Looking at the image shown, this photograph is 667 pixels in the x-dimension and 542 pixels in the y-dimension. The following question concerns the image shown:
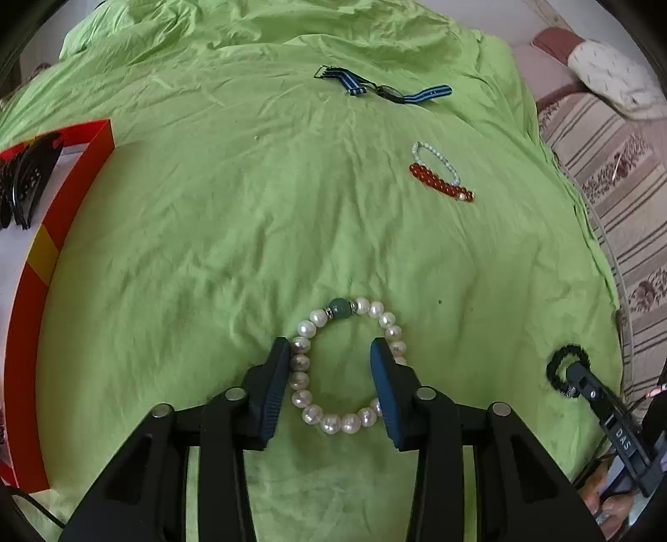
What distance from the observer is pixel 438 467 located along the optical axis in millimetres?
47

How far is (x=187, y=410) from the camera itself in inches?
2.83

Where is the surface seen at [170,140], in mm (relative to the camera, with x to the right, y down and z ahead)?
(-130, -111, 154)

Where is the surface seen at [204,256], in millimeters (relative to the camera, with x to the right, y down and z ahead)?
(-68, -12, 125)

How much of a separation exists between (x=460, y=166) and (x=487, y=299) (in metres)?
0.177

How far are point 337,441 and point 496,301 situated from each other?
16.0 cm

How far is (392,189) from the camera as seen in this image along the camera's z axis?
196 mm

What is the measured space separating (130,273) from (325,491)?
0.481ft

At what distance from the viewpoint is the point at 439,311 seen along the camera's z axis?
0.509ft

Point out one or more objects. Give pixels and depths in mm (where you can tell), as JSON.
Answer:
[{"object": "pearl bracelet", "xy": [348, 422]}, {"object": "green sheet", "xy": [233, 233], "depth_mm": 136}]

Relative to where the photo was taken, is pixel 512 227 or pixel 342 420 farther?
pixel 512 227

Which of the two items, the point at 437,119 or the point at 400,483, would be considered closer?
the point at 400,483

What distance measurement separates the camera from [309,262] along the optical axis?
143 millimetres

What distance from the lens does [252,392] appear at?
79mm

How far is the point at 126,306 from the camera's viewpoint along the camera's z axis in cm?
10.0

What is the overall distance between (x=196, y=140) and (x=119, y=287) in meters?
0.127

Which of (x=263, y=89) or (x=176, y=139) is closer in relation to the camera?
(x=176, y=139)

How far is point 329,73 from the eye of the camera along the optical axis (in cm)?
26.1
